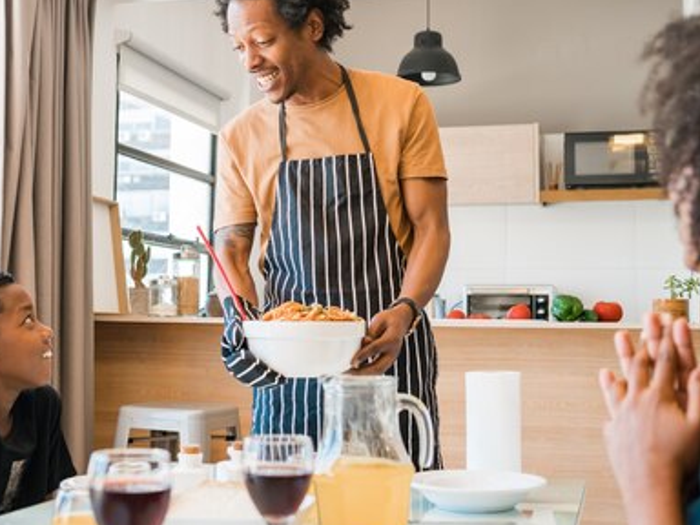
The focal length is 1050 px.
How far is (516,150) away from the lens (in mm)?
6031

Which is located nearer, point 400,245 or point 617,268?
point 400,245

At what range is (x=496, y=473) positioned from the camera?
5.25 feet

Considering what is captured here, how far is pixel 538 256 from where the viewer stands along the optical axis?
6398mm

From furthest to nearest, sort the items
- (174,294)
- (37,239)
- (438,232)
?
1. (174,294)
2. (37,239)
3. (438,232)

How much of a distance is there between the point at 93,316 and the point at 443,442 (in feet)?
4.68

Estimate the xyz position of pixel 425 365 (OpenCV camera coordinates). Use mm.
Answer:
(146, 199, 2046)

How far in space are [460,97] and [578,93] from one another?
72 centimetres

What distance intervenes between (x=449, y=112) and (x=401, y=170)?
464cm

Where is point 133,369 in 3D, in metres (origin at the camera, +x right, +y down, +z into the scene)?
(-0.85, 0.42, 4.13)

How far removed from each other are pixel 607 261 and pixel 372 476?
5.39 meters

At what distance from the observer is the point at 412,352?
2008 millimetres

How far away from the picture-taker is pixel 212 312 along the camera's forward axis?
14.0ft

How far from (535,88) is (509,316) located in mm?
2359

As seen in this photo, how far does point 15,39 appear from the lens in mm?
3520

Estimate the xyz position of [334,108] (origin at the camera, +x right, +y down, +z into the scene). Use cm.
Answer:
(-3, -31, 208)

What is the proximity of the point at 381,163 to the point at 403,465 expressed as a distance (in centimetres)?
97

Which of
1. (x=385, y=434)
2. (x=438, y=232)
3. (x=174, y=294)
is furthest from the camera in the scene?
(x=174, y=294)

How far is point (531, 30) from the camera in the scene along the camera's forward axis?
260 inches

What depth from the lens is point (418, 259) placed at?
78.6 inches

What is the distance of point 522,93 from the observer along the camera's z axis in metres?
6.55

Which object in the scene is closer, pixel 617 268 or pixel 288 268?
pixel 288 268

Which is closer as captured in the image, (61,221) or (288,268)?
(288,268)
